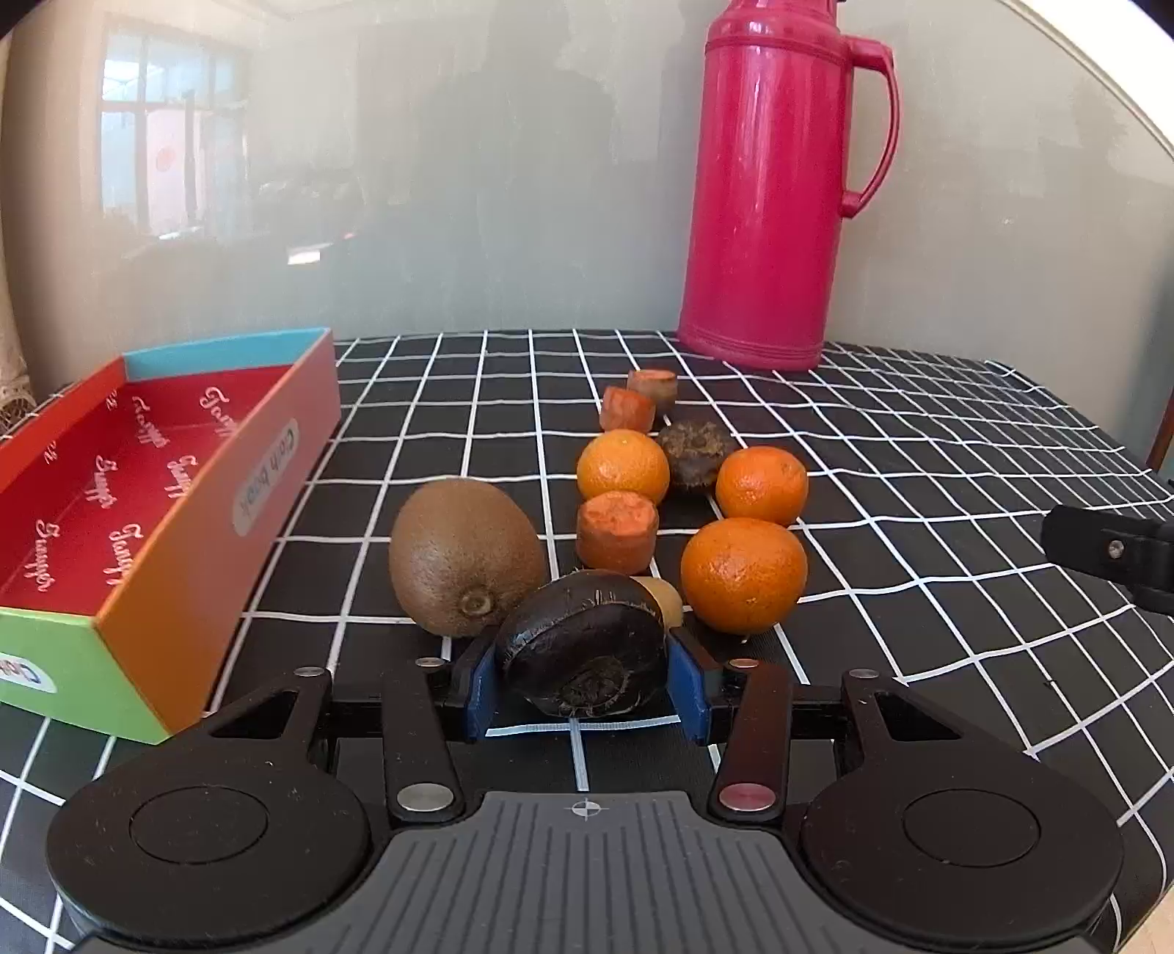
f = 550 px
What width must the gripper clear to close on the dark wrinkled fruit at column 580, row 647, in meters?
Around 0.040 meters across.
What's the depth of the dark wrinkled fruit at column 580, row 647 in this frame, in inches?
Around 4.8 inches.
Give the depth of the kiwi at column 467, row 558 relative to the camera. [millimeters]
Looks like 155 millimeters.
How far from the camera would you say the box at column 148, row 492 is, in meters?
About 0.225 meters.
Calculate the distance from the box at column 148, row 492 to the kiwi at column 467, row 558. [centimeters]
Around 21.4 centimeters, point to point.
